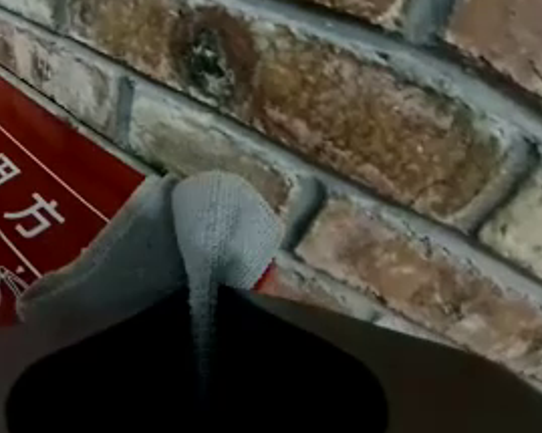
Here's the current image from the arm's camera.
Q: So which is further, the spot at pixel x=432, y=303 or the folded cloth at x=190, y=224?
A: The spot at pixel x=432, y=303.
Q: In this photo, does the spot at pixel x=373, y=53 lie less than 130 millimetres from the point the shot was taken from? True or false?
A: True.
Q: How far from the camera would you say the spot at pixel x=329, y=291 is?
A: 175 millimetres.
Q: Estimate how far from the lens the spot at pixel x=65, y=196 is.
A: 122 millimetres.
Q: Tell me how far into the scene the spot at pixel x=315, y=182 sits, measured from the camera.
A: 136 millimetres.
